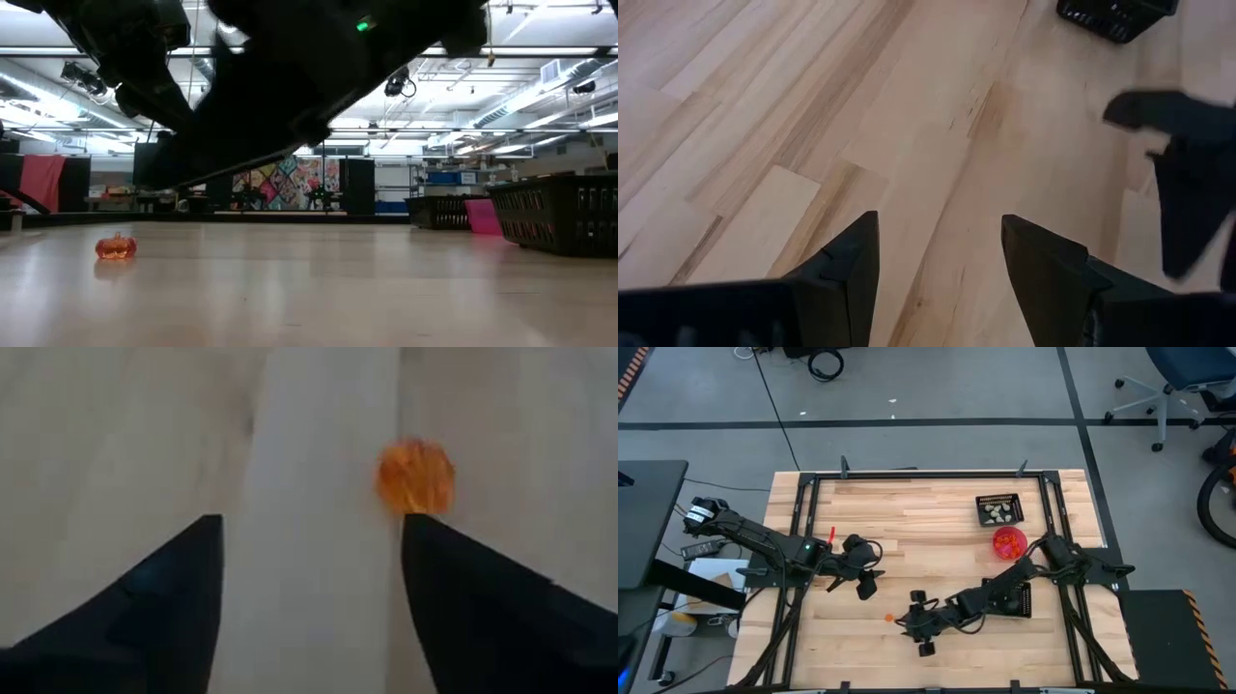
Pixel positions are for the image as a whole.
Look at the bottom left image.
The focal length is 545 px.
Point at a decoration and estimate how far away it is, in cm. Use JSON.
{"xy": [415, 476], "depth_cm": 16.0}
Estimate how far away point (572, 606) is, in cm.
6.7
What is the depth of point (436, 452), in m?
0.16
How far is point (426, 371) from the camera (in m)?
0.19
